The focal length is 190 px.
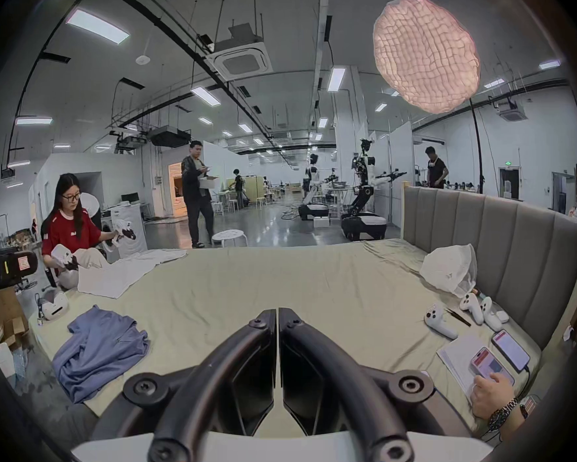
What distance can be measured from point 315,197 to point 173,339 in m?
4.489

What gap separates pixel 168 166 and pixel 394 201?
8097mm

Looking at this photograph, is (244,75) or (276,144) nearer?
(244,75)

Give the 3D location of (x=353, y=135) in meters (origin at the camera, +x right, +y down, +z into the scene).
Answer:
(2.174, -3.165, 5.453)

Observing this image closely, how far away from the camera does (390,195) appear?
3.274m

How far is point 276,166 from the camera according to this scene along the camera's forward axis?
7.277 metres

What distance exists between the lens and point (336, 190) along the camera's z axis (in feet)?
14.025

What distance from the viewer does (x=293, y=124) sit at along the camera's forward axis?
7499mm

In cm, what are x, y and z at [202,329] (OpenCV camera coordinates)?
(-25.3, 29.6, 46.9)

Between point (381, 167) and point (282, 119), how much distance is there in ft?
18.932

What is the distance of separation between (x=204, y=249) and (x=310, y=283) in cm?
82.6

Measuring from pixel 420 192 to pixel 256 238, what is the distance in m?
2.823

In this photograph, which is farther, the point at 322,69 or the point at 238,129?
the point at 238,129

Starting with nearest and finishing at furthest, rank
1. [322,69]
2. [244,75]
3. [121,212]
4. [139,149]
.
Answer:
[121,212] < [244,75] < [322,69] < [139,149]

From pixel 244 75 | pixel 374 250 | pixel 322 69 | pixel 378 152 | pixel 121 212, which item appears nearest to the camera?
pixel 374 250

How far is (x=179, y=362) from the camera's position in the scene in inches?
13.25

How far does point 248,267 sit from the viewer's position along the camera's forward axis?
902 millimetres

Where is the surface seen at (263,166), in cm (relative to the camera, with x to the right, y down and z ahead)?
(-103.1, -266.5, 735.3)

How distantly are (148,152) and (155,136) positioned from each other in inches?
43.85

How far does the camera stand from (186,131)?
6.262 metres

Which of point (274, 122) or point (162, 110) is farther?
point (274, 122)

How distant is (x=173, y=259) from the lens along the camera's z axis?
102.8 centimetres

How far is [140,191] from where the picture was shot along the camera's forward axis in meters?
6.143
